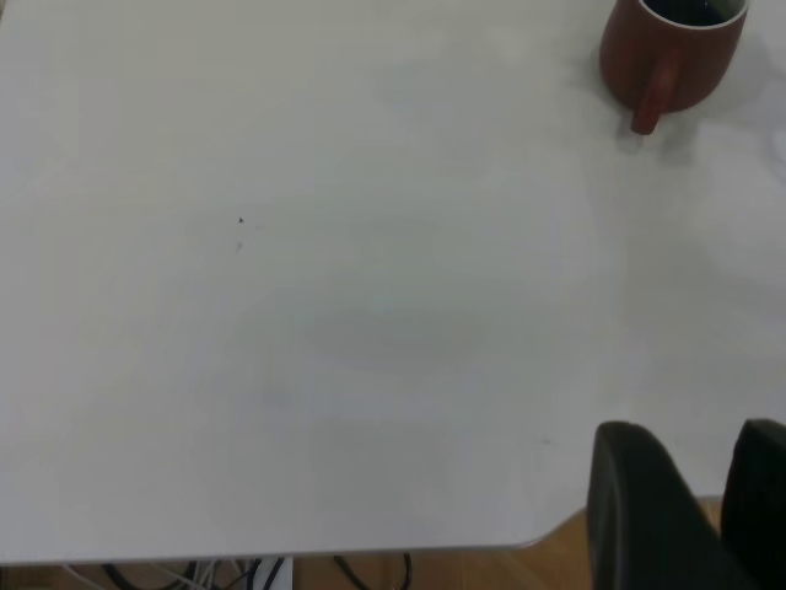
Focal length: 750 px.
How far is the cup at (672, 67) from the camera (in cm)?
53.3
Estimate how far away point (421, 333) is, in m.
0.505
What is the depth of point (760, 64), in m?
0.599
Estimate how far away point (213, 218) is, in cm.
54.7
